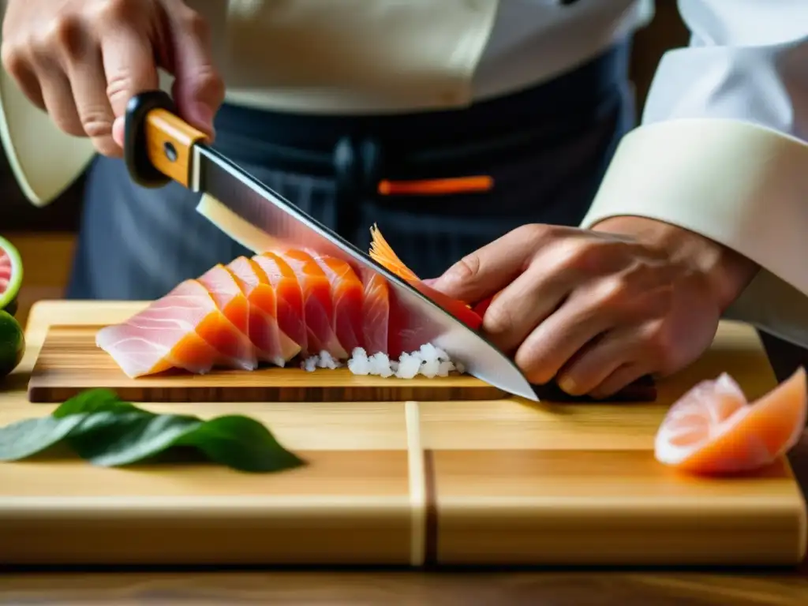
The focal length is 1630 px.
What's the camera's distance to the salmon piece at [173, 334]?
33.5 inches
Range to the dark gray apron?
38.2 inches
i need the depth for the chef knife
34.7 inches
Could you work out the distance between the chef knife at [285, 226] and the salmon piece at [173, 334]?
3.4 inches
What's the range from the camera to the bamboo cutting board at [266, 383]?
33.1 inches
